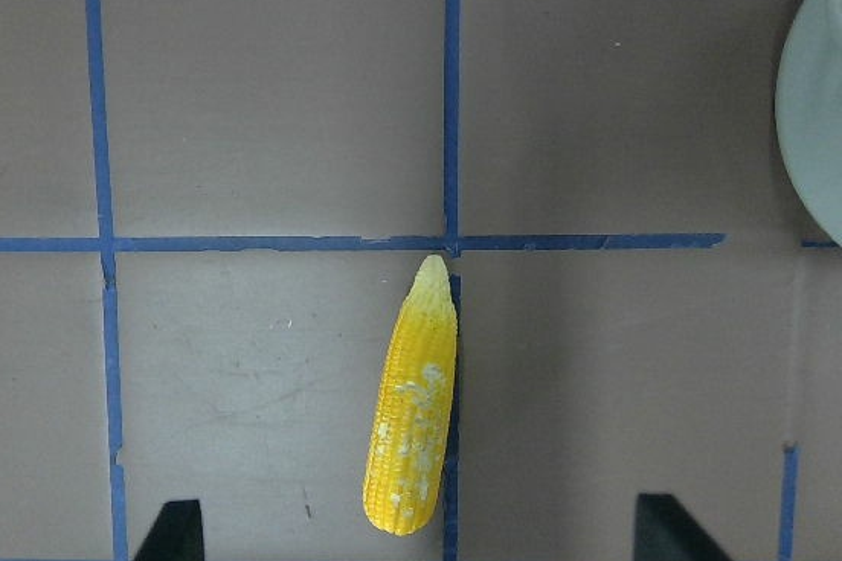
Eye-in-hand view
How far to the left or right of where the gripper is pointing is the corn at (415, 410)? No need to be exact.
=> right: 1 inch
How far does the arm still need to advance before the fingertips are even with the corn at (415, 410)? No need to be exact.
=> around 11 inches
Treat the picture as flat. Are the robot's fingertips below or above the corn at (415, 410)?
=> below
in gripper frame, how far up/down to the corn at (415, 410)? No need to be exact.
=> down: 3 inches
